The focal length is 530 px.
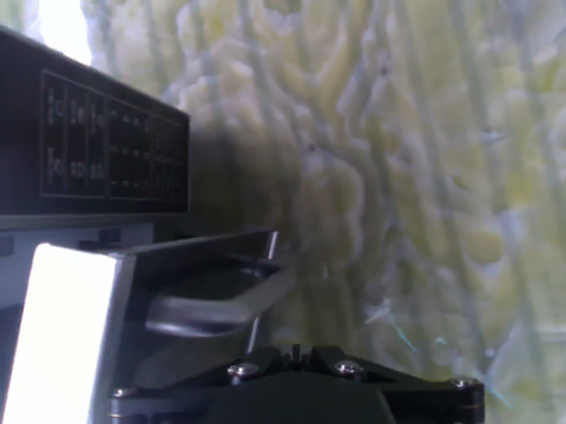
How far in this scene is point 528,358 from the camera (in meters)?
0.386

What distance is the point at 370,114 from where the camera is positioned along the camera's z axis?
1.331ft

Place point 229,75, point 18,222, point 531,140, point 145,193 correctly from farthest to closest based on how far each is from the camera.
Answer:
point 229,75 → point 531,140 → point 145,193 → point 18,222

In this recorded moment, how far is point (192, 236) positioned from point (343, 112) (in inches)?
6.14

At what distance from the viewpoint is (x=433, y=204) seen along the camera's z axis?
39.7 cm

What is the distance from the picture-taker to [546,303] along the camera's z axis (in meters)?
0.382

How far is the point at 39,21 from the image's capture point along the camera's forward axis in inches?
18.14

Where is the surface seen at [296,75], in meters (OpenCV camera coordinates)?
(0.011, -0.107, 0.417)

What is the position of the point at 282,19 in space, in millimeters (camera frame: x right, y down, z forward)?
(0, -152, 419)

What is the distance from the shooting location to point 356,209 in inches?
16.08

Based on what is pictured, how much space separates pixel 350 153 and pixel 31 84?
23.9 cm

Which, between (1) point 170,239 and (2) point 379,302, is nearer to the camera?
(2) point 379,302

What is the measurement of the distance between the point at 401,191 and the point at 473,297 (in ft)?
0.312

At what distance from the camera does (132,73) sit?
44.4cm

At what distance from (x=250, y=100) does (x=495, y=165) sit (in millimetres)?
194

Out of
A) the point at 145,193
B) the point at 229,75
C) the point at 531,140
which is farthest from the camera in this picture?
the point at 229,75

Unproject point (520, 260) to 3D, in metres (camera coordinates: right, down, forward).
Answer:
(0.174, 0.036, 0.385)

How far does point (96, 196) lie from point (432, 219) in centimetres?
24.0

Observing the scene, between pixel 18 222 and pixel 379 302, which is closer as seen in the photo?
pixel 18 222

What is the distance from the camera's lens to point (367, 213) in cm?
40.7

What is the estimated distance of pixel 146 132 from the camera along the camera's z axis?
1.112ft

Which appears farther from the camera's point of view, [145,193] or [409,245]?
[409,245]

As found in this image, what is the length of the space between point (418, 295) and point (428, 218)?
5.9 cm
